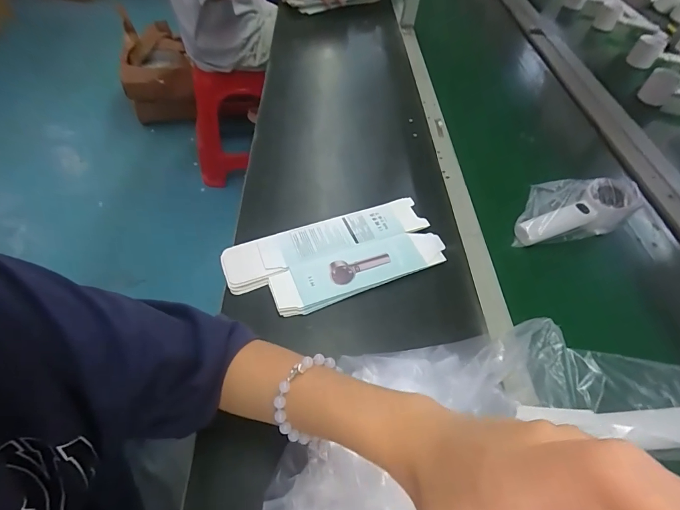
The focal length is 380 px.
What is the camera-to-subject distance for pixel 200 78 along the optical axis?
1.284 metres

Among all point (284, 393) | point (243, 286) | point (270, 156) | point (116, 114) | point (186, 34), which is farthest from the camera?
point (116, 114)

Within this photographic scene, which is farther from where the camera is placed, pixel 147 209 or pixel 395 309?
pixel 147 209

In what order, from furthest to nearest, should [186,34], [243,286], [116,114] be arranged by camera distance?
[116,114]
[186,34]
[243,286]

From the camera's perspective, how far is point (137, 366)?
0.840 feet

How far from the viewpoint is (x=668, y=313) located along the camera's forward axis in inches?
20.15

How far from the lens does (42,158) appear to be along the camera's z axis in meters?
1.535

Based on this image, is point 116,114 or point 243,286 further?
point 116,114

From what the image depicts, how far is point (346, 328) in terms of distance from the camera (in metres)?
0.459

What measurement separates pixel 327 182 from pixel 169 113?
3.961ft

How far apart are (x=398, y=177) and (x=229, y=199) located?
0.962 meters

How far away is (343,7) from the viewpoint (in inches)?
36.42

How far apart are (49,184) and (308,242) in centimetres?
157.8

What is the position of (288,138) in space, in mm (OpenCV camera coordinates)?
(-85, -194, 632)

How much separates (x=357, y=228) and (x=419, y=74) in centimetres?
56.6

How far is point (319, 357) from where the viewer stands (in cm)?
28.0

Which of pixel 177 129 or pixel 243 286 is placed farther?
pixel 177 129

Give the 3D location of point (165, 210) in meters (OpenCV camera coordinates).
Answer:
(-0.689, -0.176, 1.497)

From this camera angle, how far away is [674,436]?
354 millimetres

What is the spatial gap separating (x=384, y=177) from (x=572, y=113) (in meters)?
0.784

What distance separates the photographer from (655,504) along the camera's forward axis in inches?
3.42

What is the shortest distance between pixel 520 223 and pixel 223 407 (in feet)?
1.407

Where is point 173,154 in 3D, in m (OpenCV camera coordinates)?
(-0.668, -0.403, 1.516)
